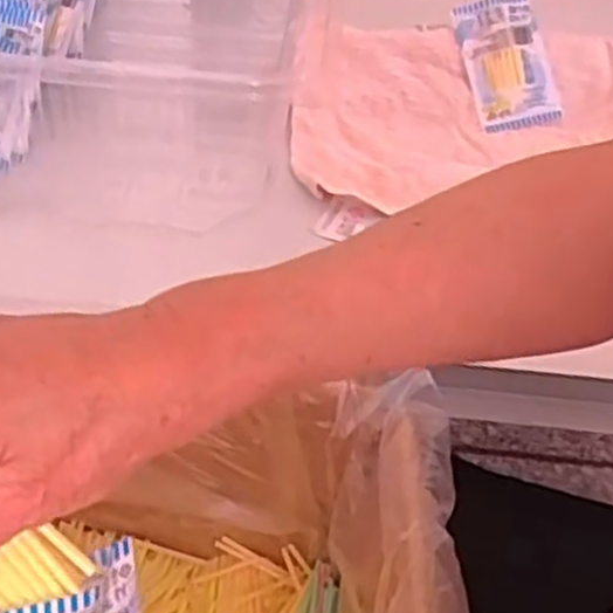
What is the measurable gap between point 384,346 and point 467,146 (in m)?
0.368

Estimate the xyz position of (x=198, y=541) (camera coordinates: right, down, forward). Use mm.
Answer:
(-72, 154, 549)

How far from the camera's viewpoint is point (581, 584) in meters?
0.585

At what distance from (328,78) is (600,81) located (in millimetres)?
212

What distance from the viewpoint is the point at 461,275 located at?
296 millimetres

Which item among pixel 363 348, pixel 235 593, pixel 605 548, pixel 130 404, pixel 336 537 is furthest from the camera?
pixel 605 548

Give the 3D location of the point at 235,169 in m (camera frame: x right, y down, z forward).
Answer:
(-0.050, -0.096, 0.573)

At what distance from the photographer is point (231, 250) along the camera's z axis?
1.748ft

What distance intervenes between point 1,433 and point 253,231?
0.315m

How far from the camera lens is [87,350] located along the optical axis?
0.837ft

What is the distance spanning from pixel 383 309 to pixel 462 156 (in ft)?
1.176

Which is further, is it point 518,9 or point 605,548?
point 518,9

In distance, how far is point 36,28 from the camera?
559 mm

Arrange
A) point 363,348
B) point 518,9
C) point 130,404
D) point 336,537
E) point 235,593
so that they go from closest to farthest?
1. point 130,404
2. point 363,348
3. point 336,537
4. point 235,593
5. point 518,9

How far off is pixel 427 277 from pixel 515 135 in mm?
384

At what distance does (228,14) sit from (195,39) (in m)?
0.061

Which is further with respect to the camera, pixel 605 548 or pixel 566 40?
pixel 566 40

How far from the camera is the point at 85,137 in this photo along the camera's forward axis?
0.602 m

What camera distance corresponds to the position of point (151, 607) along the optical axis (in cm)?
52.3

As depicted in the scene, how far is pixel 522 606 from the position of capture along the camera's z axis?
583 millimetres

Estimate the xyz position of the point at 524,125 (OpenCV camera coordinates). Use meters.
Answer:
(0.167, -0.141, 0.654)

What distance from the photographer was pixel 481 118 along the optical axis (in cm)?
64.6

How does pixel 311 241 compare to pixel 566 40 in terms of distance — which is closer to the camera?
pixel 311 241
